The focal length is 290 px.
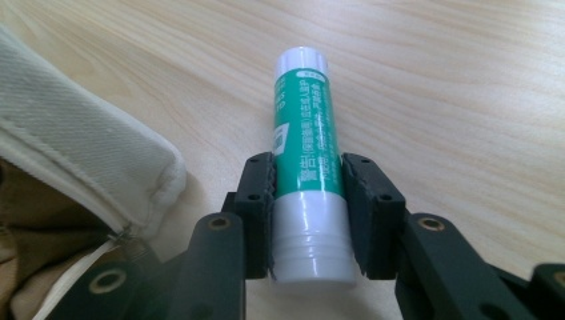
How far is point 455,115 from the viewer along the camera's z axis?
0.143 m

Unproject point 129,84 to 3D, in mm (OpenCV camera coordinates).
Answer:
(-94, -46, 178)

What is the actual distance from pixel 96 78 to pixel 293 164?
16.2 cm

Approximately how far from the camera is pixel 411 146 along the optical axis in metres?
0.136

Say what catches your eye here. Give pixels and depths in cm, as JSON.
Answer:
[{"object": "glue stick", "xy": [303, 127], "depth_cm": 9.9}]

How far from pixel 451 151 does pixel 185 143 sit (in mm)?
129

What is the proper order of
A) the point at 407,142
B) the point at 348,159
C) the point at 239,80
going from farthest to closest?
the point at 239,80 → the point at 407,142 → the point at 348,159

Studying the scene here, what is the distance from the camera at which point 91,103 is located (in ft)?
0.264

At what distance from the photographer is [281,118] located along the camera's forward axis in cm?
11.0

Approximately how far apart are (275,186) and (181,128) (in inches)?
3.32

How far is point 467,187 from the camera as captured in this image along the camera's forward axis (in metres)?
0.124

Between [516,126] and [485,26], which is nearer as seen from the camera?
[516,126]

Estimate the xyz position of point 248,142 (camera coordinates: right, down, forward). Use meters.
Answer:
(-0.017, -0.009, 0.147)

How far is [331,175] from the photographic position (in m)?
0.091

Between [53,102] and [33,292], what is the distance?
0.183 ft

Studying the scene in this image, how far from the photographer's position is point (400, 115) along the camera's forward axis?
5.74 inches

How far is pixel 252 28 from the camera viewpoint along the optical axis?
0.636 ft

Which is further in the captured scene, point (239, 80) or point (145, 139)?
point (239, 80)
